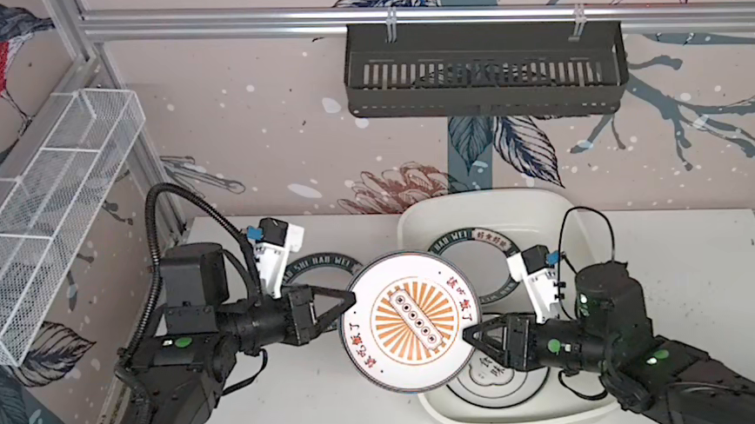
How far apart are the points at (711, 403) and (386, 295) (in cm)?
40.3
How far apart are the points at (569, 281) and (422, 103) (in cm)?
40.2
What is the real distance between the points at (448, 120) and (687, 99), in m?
0.413
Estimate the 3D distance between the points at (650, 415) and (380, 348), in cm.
33.3
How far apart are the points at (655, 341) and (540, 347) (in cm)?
12.6
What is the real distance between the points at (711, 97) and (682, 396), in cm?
67.6
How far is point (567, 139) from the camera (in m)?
1.155
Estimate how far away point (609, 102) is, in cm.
92.9
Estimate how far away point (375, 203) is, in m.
1.249
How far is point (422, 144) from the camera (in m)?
1.146
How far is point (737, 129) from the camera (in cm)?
113.6
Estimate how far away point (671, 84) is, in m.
1.061
